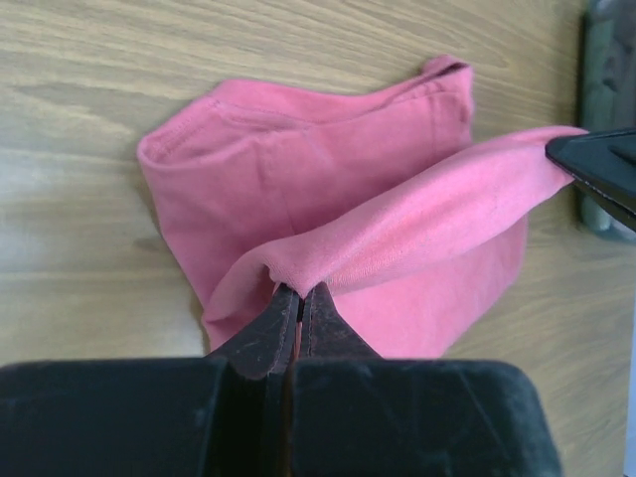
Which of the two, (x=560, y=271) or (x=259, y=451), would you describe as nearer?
(x=259, y=451)

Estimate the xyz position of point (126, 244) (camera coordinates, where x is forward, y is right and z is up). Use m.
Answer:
(0.205, -0.103, 0.000)

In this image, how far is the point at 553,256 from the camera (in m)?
0.443

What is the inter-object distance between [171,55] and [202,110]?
0.109 ft

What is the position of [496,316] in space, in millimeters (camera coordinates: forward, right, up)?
(389, 177, -73)

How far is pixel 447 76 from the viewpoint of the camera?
0.993 feet

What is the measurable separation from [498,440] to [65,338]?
0.218 m

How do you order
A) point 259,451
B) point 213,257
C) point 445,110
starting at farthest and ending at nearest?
point 445,110
point 213,257
point 259,451

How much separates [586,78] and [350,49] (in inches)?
12.89

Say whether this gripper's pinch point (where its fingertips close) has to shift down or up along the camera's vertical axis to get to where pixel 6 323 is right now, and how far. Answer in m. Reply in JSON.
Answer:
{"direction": "down", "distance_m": 0.021}

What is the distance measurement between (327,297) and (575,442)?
567mm

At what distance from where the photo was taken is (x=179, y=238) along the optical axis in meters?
0.216

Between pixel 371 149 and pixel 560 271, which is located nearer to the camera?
pixel 371 149

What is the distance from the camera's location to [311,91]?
0.832 feet

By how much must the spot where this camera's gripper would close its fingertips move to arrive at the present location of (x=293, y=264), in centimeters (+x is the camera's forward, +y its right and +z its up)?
(-1.7, -0.3, 0.9)

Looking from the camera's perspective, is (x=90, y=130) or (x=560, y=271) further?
(x=560, y=271)

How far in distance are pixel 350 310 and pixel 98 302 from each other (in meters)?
0.157

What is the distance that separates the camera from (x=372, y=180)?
27.7 cm

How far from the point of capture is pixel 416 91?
293 mm

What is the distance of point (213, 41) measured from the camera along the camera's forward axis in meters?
0.222

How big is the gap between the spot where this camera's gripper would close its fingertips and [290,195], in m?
0.108

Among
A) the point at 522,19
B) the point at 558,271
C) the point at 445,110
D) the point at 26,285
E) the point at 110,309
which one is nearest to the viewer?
the point at 26,285

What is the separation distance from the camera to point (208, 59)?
222mm

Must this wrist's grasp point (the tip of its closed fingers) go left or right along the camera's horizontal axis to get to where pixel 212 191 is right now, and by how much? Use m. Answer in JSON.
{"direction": "left", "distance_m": 0.055}

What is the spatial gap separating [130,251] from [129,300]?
0.026 meters

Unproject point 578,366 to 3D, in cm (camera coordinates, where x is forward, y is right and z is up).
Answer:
(49.6, 33.3, -15.7)

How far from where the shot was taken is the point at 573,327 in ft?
1.582
